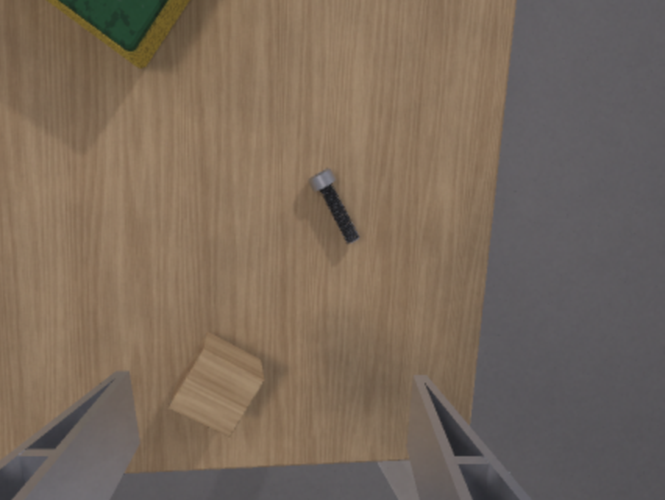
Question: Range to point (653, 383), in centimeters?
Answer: Somewhere near 142.8 cm.

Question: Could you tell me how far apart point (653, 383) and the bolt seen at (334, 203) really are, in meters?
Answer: ~1.608 m

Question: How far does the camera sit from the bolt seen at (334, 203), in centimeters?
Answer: I'd estimate 22.6 cm.

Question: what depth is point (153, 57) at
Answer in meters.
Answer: Looks like 0.212 m.

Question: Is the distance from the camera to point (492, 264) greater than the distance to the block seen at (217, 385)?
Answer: yep

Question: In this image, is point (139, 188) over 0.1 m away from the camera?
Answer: yep

